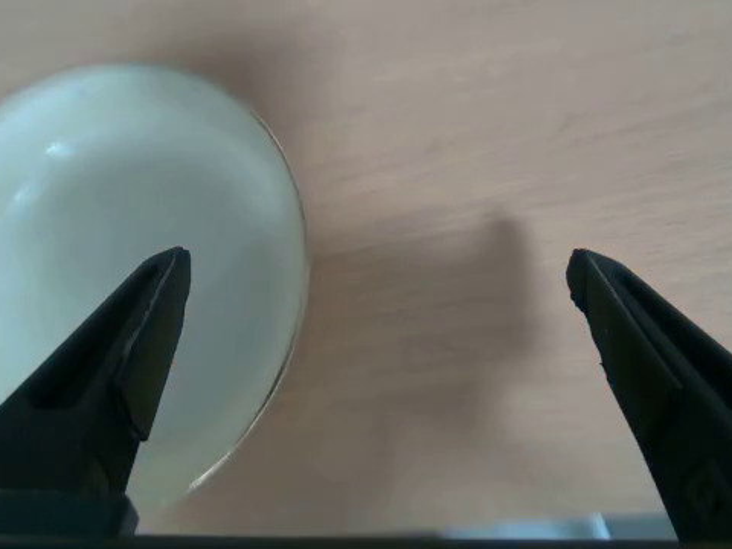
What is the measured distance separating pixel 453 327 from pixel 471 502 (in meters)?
0.06

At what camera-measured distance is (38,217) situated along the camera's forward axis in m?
0.19

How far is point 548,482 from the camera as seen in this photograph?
0.16 meters

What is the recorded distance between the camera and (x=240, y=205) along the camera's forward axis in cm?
18.2

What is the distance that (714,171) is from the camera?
167 millimetres

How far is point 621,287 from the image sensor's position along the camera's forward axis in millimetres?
108

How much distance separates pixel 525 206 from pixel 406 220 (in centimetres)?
4.1

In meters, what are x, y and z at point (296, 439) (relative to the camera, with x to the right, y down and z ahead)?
(-0.024, 0.057, 0.173)

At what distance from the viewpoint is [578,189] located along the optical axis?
17.3 centimetres

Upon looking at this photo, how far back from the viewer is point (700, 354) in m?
0.09

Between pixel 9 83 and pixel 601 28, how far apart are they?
0.24m

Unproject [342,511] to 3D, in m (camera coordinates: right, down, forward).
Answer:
(-0.008, 0.079, 0.167)

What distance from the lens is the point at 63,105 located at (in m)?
0.18

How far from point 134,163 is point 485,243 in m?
0.14

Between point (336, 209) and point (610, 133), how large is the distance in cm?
9.8

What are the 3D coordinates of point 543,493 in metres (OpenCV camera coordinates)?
(0.055, 0.068, 0.159)

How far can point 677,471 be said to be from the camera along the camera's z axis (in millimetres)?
87
